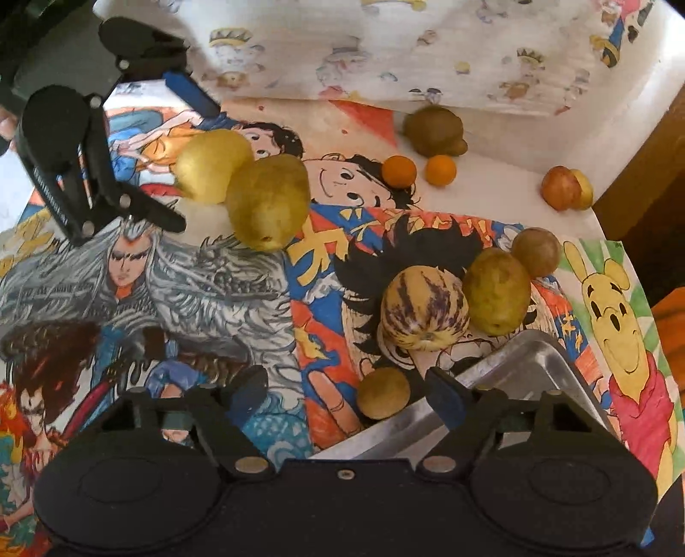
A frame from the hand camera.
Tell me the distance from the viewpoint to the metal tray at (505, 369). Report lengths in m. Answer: Around 0.200 m.
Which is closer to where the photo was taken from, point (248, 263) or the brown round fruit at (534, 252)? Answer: Point (248, 263) is in front.
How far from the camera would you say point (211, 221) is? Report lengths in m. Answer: Close to 0.203 m.
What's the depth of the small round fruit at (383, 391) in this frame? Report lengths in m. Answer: Depth: 0.157 m.
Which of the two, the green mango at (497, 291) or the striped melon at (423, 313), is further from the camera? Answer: It's the green mango.
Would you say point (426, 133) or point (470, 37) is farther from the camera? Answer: Point (426, 133) is more distant.
